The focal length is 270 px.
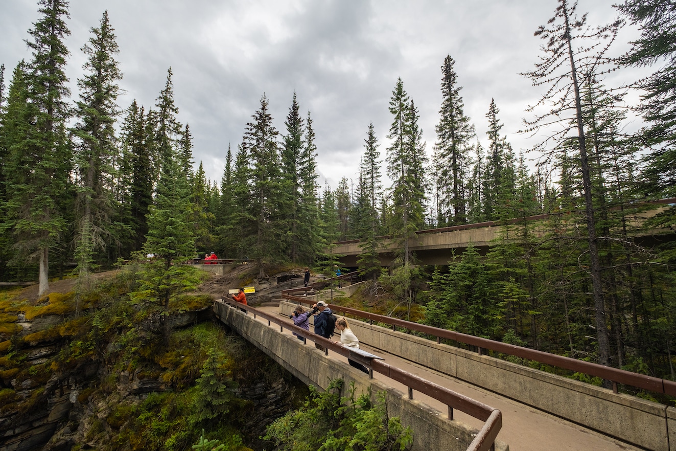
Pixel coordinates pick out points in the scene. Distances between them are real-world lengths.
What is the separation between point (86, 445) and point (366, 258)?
749 inches

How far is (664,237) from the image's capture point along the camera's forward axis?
450 inches

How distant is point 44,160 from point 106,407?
15339 millimetres

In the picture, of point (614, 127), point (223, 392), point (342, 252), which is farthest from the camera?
point (342, 252)

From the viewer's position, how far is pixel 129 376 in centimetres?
1341

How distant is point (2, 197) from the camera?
20984mm

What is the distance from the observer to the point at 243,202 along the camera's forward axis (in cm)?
2219

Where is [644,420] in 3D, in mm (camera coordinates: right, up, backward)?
(4871, -3097, -4305)

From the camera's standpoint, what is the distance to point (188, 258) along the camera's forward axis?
13906 millimetres

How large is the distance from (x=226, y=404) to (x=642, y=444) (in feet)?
38.6

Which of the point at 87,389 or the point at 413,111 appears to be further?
the point at 413,111

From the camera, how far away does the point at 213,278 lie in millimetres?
22156

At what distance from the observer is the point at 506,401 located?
5.81m

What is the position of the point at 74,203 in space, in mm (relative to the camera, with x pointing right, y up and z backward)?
(-18613, 1569, -19125)

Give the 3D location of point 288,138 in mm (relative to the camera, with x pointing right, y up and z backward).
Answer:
(-4909, 8718, -27109)

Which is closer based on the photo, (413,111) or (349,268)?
(413,111)

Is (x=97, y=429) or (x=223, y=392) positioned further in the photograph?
(x=97, y=429)

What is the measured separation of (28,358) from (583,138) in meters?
26.7

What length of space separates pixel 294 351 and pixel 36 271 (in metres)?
25.0

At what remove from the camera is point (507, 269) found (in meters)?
11.3

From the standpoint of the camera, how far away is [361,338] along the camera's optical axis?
10.6m

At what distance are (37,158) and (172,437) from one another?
19272 mm

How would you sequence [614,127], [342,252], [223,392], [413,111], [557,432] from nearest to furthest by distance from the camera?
[557,432], [614,127], [223,392], [413,111], [342,252]
